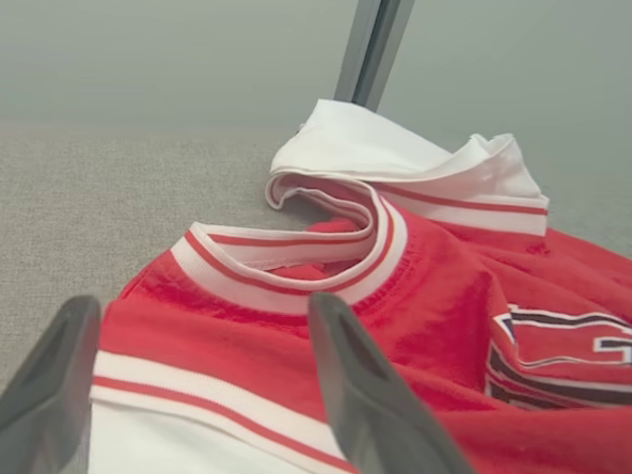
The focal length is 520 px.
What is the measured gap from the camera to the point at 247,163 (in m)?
0.34

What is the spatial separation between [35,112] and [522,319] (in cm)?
58.0

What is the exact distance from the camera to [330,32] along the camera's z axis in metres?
0.66

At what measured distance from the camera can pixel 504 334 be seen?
0.20 m

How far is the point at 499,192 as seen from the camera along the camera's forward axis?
0.923 feet

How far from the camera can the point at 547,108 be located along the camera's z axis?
827mm

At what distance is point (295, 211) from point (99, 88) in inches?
16.67

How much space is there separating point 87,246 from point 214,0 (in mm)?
446

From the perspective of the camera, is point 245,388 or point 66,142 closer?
point 245,388

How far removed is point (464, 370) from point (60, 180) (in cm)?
22.6

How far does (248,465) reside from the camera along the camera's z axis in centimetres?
16.4

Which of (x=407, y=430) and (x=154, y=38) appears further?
(x=154, y=38)

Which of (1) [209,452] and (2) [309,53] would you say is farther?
(2) [309,53]

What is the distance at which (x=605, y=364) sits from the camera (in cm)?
18.7

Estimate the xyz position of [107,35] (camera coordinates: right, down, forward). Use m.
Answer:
(-0.230, -0.226, 0.569)

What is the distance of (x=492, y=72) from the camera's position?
767 mm

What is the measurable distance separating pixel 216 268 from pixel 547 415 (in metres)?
0.12

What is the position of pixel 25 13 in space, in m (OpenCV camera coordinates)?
(-0.305, -0.240, 0.525)

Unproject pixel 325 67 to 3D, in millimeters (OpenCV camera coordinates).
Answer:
(10, -210, 685)

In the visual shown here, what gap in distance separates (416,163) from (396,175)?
2.5cm

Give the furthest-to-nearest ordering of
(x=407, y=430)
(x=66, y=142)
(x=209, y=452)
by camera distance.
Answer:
(x=66, y=142) > (x=209, y=452) > (x=407, y=430)

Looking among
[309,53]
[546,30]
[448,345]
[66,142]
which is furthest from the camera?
[546,30]

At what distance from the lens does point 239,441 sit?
0.17 metres
